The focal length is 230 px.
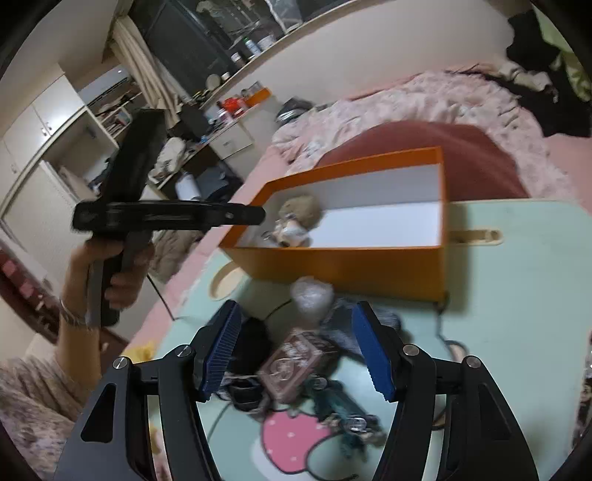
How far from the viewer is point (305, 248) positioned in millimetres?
175

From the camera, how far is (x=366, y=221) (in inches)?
9.75

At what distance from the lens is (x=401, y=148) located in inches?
9.12

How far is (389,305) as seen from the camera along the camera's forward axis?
0.172 m

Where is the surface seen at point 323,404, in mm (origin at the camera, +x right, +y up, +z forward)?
(21, -104, 125)

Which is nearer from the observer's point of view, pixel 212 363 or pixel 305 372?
pixel 212 363

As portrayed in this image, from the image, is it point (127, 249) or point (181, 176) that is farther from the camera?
point (181, 176)

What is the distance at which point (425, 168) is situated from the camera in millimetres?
180

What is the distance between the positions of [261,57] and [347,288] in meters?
1.586

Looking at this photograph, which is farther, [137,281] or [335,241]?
[335,241]

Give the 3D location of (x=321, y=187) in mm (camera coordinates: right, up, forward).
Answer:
(35, 73, 269)

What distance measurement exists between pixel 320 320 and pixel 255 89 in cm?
163.9

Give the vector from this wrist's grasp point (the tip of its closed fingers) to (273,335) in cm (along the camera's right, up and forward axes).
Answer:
(-2.1, -5.2, 8.8)

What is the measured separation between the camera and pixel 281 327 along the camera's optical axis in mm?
219

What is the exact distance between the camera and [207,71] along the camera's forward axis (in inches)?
55.85

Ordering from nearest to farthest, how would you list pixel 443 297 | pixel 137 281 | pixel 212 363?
1. pixel 212 363
2. pixel 443 297
3. pixel 137 281

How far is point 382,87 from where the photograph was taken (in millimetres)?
944

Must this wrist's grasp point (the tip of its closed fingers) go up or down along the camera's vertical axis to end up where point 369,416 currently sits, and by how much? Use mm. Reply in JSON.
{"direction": "down", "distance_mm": 75}

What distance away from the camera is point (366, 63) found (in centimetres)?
89.1

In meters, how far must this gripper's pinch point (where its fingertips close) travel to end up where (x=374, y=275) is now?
0.067

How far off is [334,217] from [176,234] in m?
1.856

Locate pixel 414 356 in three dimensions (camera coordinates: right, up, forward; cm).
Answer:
(4.5, -4.0, 6.9)

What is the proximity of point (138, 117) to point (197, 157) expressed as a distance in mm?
1901

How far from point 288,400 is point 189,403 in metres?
0.120

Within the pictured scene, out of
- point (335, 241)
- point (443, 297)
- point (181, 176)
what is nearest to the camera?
point (443, 297)

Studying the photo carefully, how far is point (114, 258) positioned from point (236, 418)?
185mm

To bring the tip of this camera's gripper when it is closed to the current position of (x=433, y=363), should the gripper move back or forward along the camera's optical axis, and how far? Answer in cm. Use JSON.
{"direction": "back", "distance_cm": 6.6}
